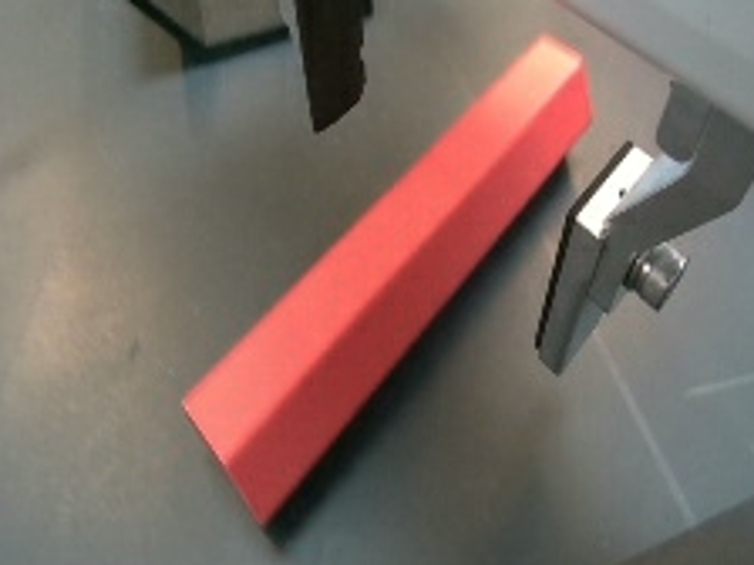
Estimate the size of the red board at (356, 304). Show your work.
True span ≈ 14.8 cm
Endpoints: (223, 465), (567, 51)
Span in pixels = sqrt((567 - 223)^2 + (465 - 51)^2) = 538 px
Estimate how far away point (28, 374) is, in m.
0.162
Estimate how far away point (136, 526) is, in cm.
14.0
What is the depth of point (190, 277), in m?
0.178
